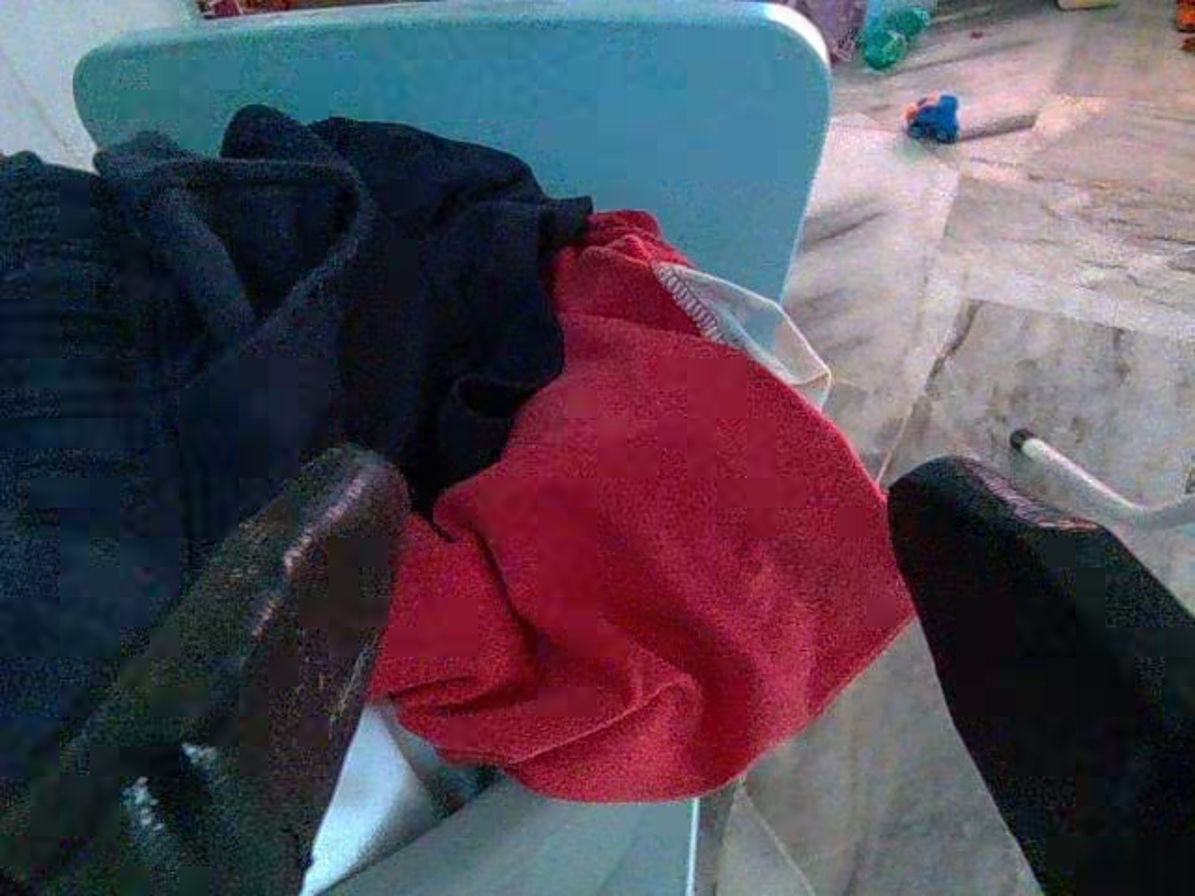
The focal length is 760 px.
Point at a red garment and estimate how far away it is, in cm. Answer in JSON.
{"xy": [654, 560], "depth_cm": 16.7}
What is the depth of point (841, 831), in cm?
68.5
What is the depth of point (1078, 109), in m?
1.384
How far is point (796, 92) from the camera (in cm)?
29.9
